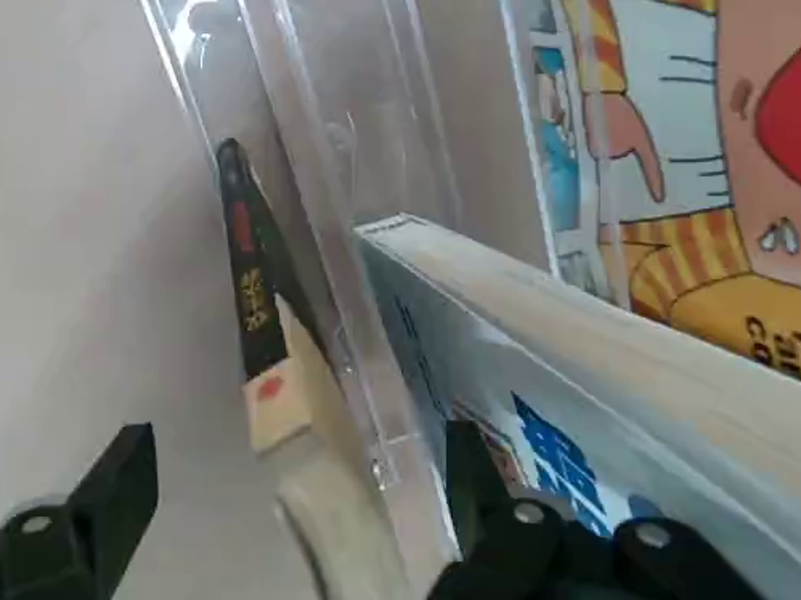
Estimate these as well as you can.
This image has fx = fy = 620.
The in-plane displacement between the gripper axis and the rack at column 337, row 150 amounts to 0.007 metres to the right and 0.070 metres up.
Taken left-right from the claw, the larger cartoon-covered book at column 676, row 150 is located 0.075 metres to the right.
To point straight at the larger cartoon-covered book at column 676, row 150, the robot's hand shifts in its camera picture up.
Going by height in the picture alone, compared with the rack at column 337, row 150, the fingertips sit lower.
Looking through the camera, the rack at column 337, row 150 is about 0.323 metres away.
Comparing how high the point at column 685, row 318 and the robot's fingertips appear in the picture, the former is higher.
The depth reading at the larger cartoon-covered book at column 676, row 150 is 0.122 metres.
